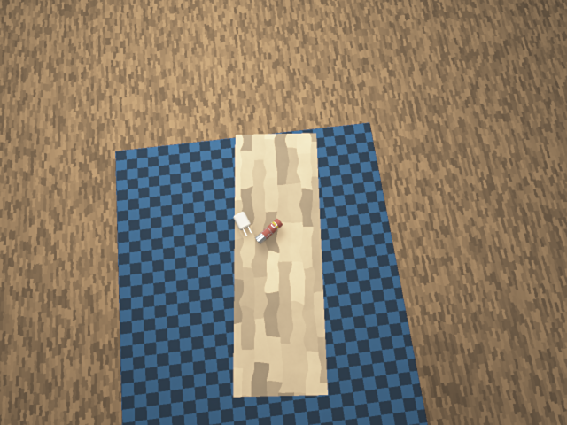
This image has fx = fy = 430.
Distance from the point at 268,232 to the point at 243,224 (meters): 0.06 meters
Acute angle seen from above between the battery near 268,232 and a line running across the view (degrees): 42 degrees
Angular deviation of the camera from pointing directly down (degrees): 15 degrees
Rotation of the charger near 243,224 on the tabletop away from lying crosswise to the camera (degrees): 62 degrees
